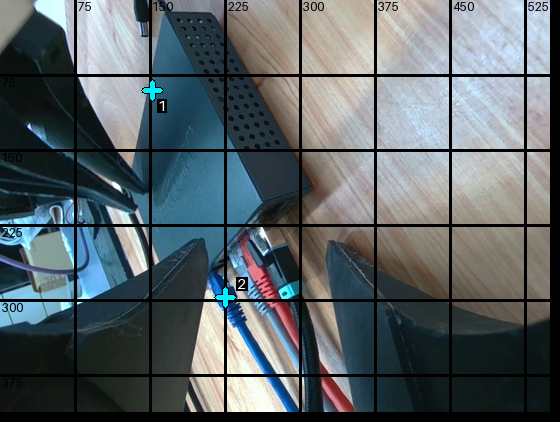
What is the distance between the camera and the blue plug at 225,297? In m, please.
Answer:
0.212 m
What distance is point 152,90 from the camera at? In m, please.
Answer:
0.195 m
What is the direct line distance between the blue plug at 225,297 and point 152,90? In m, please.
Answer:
0.121 m
